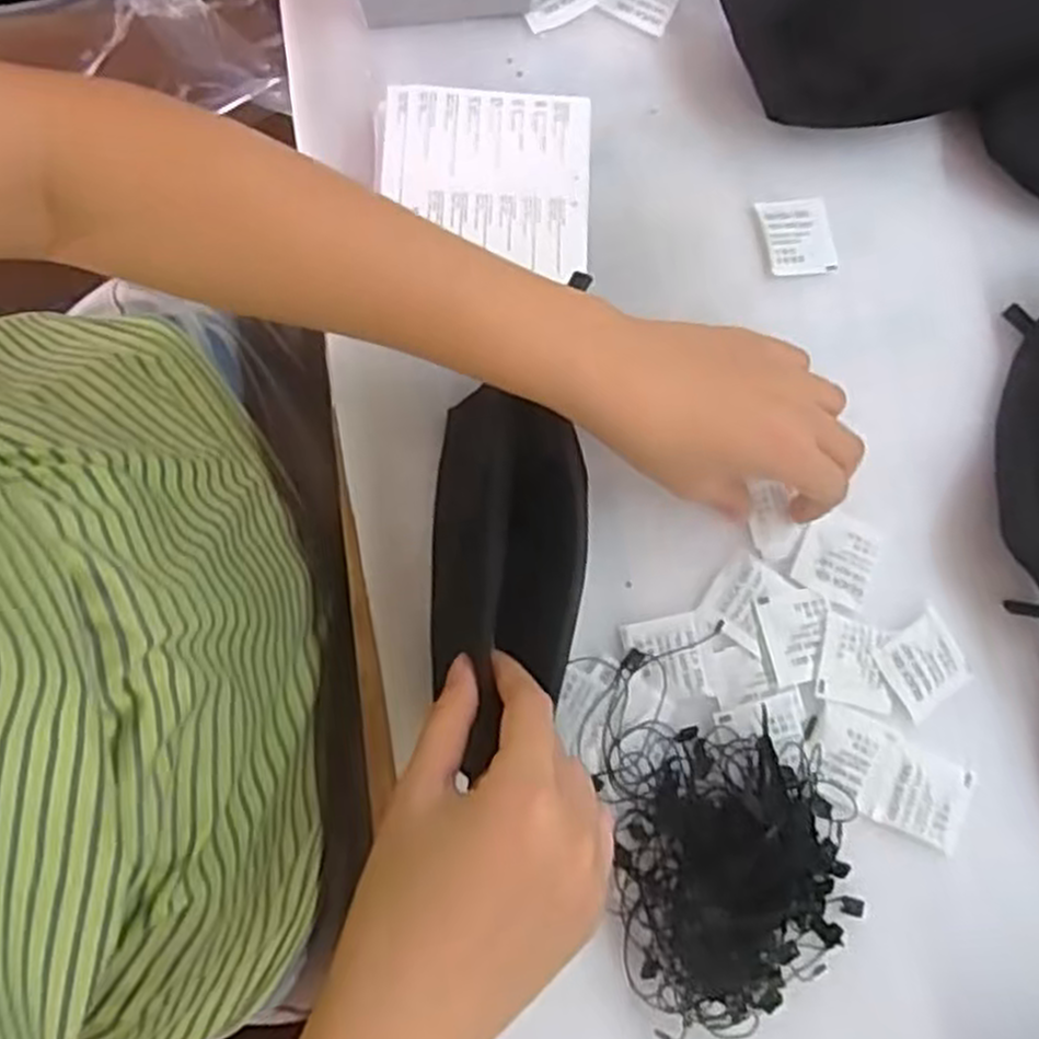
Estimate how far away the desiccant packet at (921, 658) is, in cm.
41.9
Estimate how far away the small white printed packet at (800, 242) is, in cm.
45.8
